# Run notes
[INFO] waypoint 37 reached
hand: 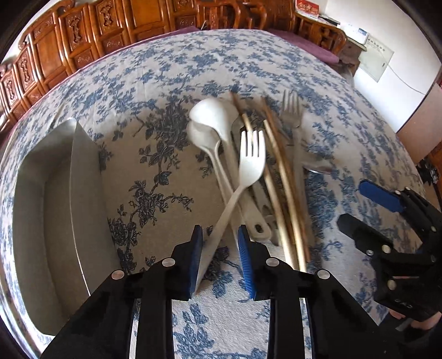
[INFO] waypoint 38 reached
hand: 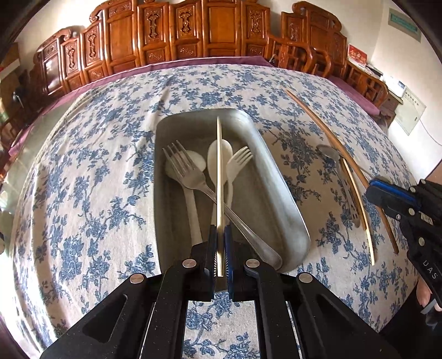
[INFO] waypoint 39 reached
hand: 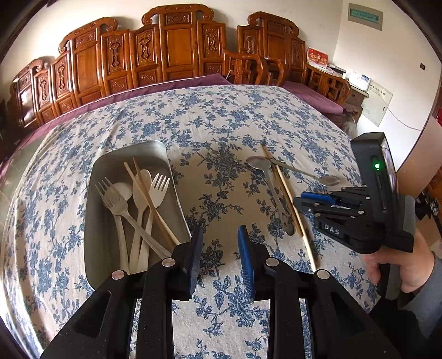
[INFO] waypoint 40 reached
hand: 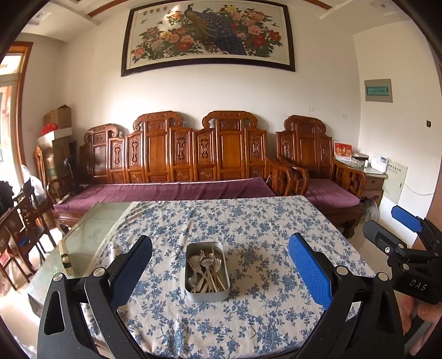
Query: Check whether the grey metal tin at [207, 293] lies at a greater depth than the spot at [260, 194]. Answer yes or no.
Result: No.
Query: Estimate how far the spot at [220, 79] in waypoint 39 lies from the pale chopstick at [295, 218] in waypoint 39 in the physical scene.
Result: ~1105 mm.
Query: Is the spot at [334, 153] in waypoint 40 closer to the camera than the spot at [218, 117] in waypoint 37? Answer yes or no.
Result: No.
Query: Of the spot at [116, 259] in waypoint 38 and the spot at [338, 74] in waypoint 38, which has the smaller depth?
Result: The spot at [116, 259] in waypoint 38.
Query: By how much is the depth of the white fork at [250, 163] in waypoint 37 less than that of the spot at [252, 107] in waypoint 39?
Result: 321 mm.
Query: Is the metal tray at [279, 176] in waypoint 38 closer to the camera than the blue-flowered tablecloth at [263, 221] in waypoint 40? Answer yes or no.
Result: Yes.
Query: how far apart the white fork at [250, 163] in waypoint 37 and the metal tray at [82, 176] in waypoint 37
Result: ~149 mm.
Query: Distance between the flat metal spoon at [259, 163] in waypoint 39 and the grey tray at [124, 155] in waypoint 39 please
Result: ~235 mm.
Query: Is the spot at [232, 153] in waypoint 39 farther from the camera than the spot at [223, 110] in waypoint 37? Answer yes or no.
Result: Yes.
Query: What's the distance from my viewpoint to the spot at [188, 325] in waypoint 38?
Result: ~123 mm.
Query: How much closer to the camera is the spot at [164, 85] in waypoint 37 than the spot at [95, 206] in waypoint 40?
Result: 656 mm.
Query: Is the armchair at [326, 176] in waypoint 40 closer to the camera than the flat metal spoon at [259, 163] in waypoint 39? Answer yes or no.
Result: No.
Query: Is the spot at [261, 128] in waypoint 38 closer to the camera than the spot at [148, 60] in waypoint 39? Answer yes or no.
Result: Yes.
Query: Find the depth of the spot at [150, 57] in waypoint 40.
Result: ~1230 mm.
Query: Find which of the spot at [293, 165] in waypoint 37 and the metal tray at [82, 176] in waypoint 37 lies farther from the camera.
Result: The spot at [293, 165] in waypoint 37.
